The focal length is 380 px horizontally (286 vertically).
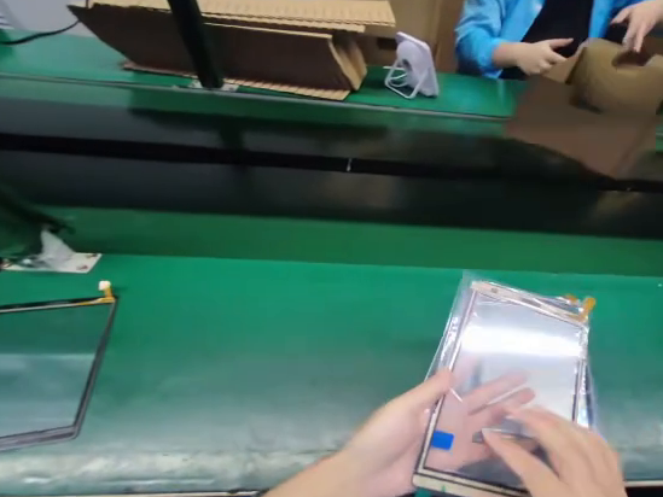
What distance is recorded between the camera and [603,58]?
0.86 meters

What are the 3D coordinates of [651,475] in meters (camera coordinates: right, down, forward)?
(0.326, 0.311, 0.312)

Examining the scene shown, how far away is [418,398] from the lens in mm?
246

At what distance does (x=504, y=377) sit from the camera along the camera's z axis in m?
0.27

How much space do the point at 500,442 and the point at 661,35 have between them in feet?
4.93

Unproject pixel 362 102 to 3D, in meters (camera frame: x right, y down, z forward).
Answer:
(0.088, -0.476, 1.001)

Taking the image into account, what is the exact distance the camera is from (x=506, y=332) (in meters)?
0.29

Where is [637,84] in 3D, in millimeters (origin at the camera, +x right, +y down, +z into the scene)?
(703, -506, 801)

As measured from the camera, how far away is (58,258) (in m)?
0.55

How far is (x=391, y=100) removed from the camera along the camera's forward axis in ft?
3.30

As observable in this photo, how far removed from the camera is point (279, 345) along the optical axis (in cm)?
44.5

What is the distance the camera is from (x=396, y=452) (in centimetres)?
23.2

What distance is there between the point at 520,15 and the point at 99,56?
1138 millimetres

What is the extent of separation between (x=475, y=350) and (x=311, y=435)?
0.20m

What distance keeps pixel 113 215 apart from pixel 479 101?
102.9 centimetres

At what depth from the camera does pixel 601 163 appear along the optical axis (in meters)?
0.74
